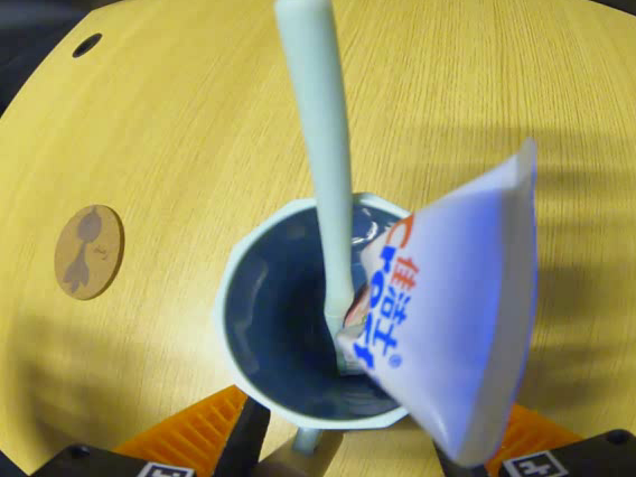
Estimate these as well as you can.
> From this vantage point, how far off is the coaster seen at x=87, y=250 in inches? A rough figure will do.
9
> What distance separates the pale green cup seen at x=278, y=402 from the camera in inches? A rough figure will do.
4
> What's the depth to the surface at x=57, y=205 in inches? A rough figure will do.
11
